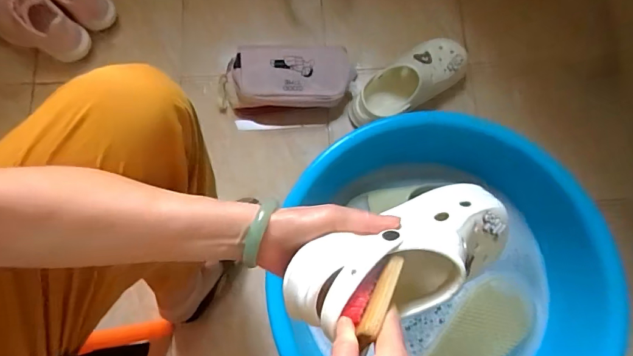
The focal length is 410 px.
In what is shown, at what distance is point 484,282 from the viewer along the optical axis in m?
0.681

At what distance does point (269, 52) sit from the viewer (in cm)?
77.1

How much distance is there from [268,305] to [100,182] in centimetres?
32.4

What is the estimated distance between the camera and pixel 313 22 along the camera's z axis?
2.977ft

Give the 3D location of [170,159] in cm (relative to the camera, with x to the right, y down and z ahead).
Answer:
(-13.1, -1.7, 36.8)

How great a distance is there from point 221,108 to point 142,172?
1.661 feet

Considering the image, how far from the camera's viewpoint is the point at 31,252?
0.312 metres

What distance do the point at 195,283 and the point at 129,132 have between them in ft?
1.157

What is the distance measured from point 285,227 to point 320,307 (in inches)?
2.88

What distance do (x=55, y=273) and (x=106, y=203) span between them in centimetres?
11.6

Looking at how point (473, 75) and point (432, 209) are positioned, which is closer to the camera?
point (432, 209)

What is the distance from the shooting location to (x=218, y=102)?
84.1 centimetres

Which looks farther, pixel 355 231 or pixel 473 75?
pixel 473 75

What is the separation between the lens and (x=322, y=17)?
90.9 cm

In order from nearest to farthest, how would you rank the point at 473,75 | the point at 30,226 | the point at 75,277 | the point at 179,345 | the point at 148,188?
the point at 30,226, the point at 148,188, the point at 75,277, the point at 179,345, the point at 473,75

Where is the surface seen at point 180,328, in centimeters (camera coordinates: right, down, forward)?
(-24.2, 26.7, 73.3)

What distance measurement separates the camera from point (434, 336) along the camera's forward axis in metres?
0.665

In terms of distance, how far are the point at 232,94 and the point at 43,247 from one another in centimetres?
57.6

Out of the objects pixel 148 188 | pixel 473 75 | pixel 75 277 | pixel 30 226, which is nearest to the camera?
pixel 30 226

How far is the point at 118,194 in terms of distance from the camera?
33.4 cm

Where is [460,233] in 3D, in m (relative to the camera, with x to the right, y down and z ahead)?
(0.132, 0.051, 0.377)

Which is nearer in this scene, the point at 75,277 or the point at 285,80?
the point at 75,277

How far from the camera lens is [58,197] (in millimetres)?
310
